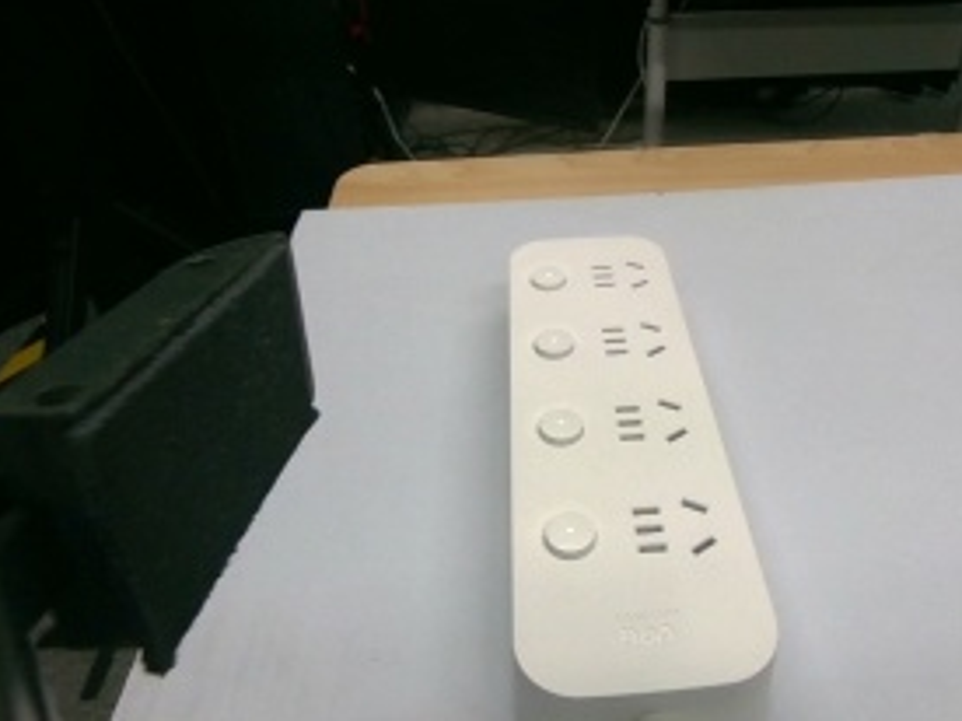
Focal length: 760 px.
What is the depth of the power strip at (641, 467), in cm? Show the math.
Real size ≈ 6.6 cm
Endpoints: (512, 467), (729, 467)
Size in the image = 729 − 512 = 217 px
Distance = focal length × real size ÷ size in the image = 760 × 6.6 ÷ 217 = 23.1 cm
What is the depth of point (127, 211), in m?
1.208
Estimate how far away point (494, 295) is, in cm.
35.8
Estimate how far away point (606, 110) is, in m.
1.924
